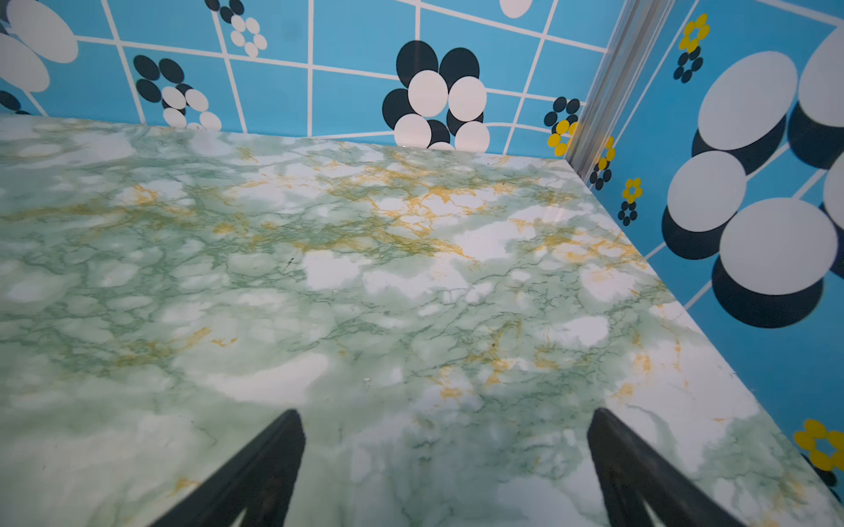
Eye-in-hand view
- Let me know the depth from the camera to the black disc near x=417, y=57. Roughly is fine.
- 37 centimeters.
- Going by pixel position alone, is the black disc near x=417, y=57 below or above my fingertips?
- The black disc near x=417, y=57 appears above the fingertips in the frame.
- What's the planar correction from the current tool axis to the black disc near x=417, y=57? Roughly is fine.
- The move is 3 centimeters to the left and 13 centimeters up.
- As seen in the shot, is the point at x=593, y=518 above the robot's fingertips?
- No.
